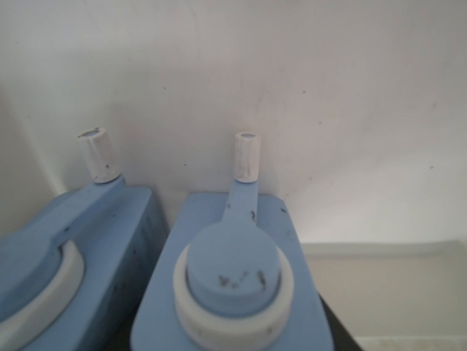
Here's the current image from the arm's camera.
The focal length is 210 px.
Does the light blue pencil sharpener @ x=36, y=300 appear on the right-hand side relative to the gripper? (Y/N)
N
